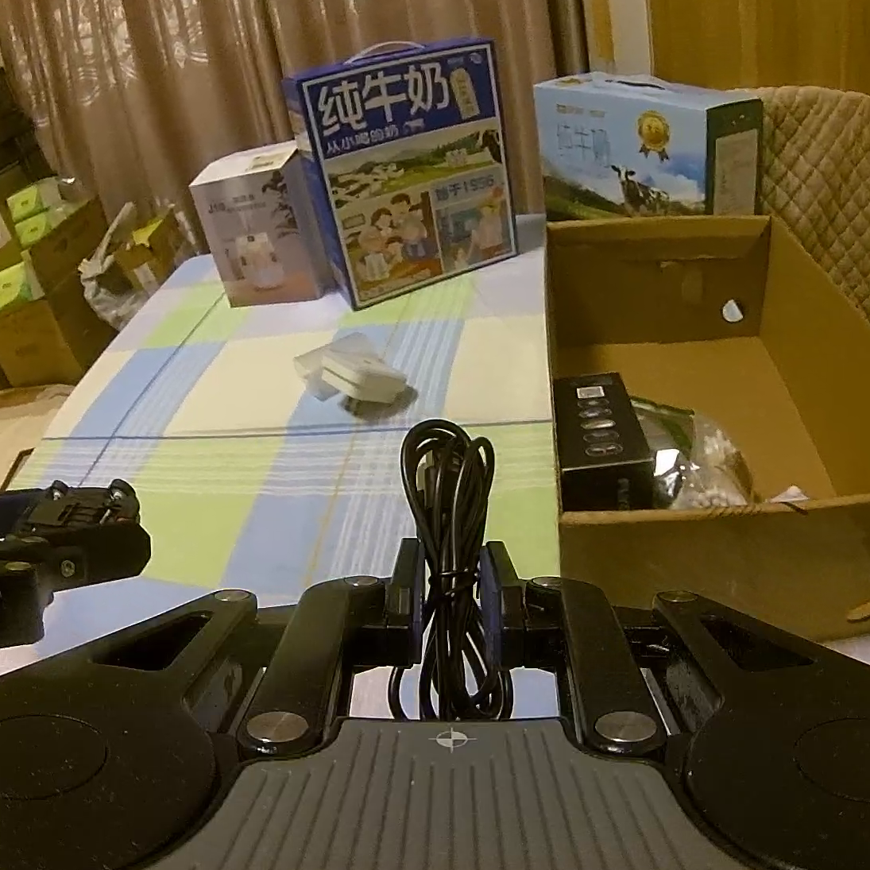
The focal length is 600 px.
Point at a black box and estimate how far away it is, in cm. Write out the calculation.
Location: (604, 453)
Opposite edges: (557, 446), (645, 439)
Size in pixels = √((645 − 557)² + (446 − 439)²) = 88 px
Physical size ≈ 4.3 cm
Distance = focal length × physical size ÷ size in pixels = 600 × 4.3 ÷ 88 = 29.3 cm
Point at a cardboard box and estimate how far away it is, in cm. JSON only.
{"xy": [264, 241], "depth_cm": 67.0}
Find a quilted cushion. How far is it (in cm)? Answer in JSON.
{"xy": [856, 176], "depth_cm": 65.6}
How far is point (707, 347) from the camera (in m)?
0.523
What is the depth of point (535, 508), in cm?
41.5
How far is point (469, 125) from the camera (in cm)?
60.4
